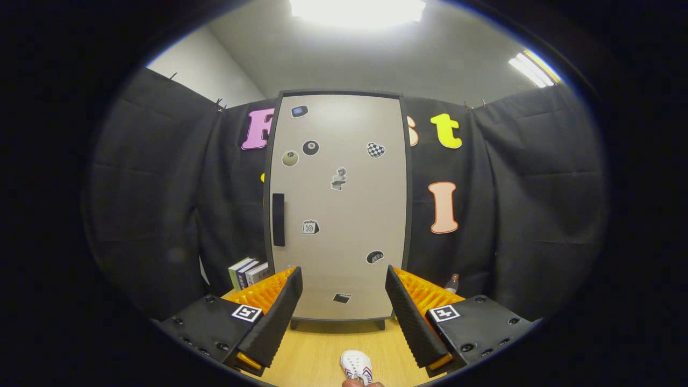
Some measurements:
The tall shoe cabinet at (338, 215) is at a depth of 0.426 m.
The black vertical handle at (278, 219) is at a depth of 0.401 m.
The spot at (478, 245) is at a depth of 0.785 m.
